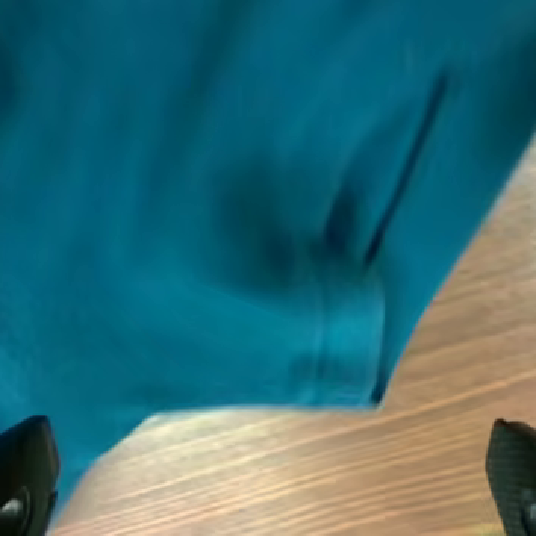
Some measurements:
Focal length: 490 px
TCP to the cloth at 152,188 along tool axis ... 6.3cm
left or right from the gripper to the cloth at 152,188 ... Left
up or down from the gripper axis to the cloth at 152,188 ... Up
